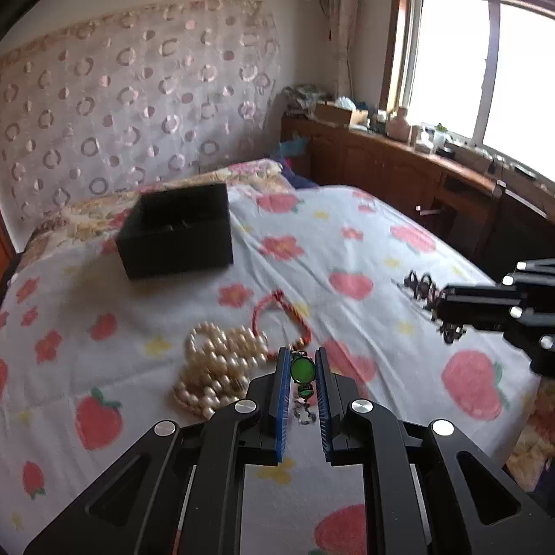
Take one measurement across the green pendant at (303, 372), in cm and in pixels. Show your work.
Real span ≈ 1.2 cm
Opposite edges: (303, 356), (303, 384)
Span in the image = 384 - 356 = 28 px
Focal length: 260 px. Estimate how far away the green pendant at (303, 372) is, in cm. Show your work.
Distance from the camera = focal length · real span / span in the image = 260 · 1.2 / 28 = 11.1 cm
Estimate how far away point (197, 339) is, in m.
0.209
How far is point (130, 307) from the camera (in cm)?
22.5
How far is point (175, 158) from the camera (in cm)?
166.9
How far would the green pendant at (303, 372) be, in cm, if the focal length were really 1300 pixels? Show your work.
Distance from the camera = focal length · real span / span in the image = 1300 · 1.2 / 28 = 55.7 cm
